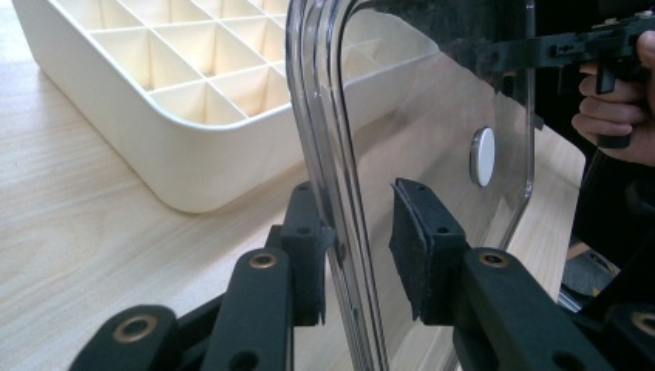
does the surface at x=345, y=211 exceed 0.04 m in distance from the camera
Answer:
yep
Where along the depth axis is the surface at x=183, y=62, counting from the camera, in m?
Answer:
approximately 0.22 m
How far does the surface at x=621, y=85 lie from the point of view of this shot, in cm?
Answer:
approximately 29 cm
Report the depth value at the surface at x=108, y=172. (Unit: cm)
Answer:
approximately 20 cm
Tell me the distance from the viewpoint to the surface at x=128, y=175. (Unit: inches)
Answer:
approximately 8 in
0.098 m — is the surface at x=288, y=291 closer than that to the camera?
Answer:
yep
